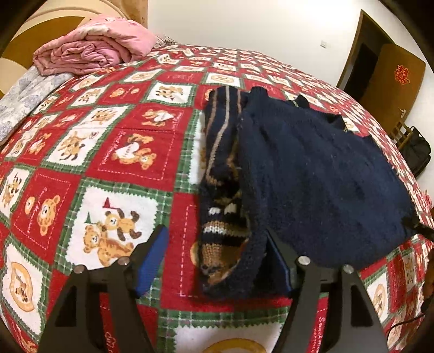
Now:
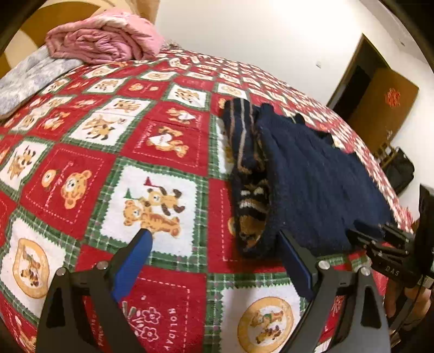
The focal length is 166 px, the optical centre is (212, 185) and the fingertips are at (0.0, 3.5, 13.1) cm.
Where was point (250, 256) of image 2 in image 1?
[213, 293]
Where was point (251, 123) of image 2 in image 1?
[238, 113]
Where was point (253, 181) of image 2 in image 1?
[228, 193]
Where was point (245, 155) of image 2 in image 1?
[216, 161]
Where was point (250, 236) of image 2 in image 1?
[214, 269]
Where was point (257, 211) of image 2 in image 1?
[225, 236]
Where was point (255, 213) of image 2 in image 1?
[224, 239]
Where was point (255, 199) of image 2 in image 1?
[225, 220]
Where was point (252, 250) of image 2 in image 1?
[217, 286]
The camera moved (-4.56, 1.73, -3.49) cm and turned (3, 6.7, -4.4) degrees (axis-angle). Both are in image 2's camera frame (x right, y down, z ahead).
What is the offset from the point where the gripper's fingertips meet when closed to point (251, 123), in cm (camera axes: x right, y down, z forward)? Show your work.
Match in image 1: (238, 113)
Lens distortion: small
Corrected for the turn = (238, 113) rotated by (-3, -6.7, 4.4) degrees = (223, 125)
Shift in x = 223 - 251 = -28 px
Pixels from centre = 223 - 212 = 11 px
Depth = (focal length × move right - pixels from centre × move ahead) / shift = (166 × (-4.56) - 11 × (-3.49)) / (-28) = (-756.96 - (-38.39)) / (-28) = -718.57 / (-28) = 25.7 cm
Right of the camera ≈ 6.6 cm
Down from the camera ≈ -10.2 cm
Offset = (right, down, depth) - fingertips = (6.6, -10.2, 25.7) - (0.0, 3.5, 13.1) = (6.6, -13.7, 12.6) cm
Would the fingertips close on that exact spot? no
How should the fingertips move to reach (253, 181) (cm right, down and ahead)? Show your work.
Match in image 1: (228, 193)
Lens distortion: small
Corrected for the turn = (228, 193) rotated by (-3, -6.7, 4.4) degrees = (208, 202)
Shift in x = 208 - 253 = -45 px
Pixels from centre = 208 - 212 = -4 px
Depth = (focal length × move right - pixels from centre × move ahead) / shift = (166 × (-4.56) - (-4) × (-3.49)) / (-45) = (-756.96 - 13.96) / (-45) = -770.92 / (-45) = 17.1 cm
Right of the camera ≈ 4.4 cm
Down from the camera ≈ -0.4 cm
Offset = (right, down, depth) - fingertips = (4.4, -0.4, 17.1) - (0.0, 3.5, 13.1) = (4.4, -3.9, 4.0) cm
Would the fingertips close on that exact spot? no
